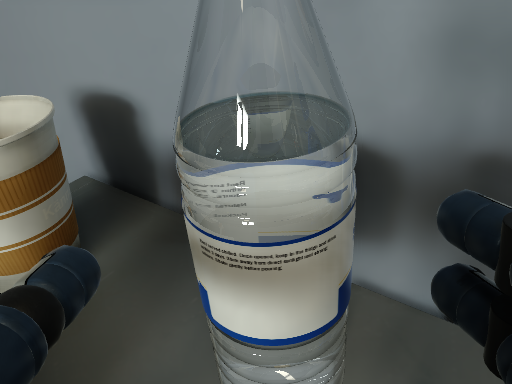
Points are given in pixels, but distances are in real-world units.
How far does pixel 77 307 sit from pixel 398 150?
0.529ft

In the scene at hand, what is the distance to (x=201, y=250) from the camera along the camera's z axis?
0.148 meters

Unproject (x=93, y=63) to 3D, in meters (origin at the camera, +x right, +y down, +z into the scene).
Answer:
(-0.126, -0.099, 0.328)

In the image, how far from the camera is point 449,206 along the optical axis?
11.3cm

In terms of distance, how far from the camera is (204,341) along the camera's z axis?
24.0 cm

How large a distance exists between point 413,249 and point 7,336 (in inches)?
7.87

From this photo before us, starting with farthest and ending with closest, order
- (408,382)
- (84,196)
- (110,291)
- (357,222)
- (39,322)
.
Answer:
1. (84,196)
2. (110,291)
3. (357,222)
4. (408,382)
5. (39,322)

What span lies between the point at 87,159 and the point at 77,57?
10.6 cm

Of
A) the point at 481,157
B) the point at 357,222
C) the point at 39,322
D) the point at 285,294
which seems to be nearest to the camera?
the point at 39,322

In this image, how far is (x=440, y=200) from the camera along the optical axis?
0.688 feet

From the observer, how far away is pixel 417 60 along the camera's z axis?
18.4 cm

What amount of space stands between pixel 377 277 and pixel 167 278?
0.136 metres

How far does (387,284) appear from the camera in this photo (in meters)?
0.257

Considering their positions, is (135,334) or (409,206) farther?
(135,334)

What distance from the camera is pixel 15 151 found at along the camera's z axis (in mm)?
231

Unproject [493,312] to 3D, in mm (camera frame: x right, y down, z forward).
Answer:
(57, 29, 102)

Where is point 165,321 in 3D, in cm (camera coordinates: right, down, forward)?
(-5.4, 7.8, 25.4)

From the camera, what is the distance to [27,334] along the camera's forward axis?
0.306ft

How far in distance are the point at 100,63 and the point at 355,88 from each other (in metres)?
0.208

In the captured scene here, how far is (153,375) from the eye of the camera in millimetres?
224

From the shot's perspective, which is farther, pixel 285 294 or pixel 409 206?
pixel 409 206

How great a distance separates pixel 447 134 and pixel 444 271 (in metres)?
0.091
